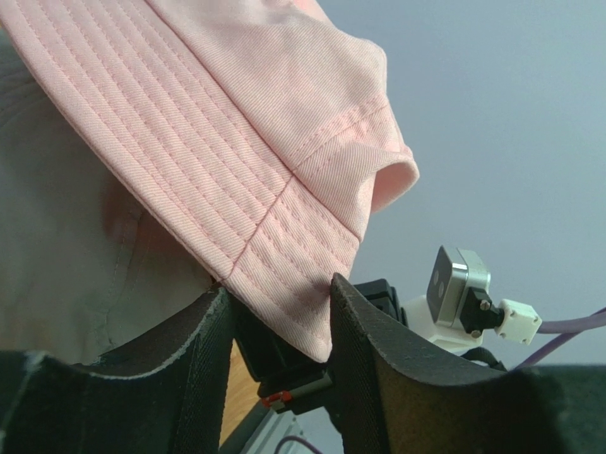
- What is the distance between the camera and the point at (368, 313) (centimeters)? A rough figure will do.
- 11 centimeters
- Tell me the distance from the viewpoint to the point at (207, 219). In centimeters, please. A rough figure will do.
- 13 centimeters
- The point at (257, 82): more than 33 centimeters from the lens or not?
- Nope
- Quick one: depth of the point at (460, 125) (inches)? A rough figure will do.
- 27 inches
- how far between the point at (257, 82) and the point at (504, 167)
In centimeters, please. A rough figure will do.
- 64 centimeters
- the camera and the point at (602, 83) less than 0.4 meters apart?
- Nope
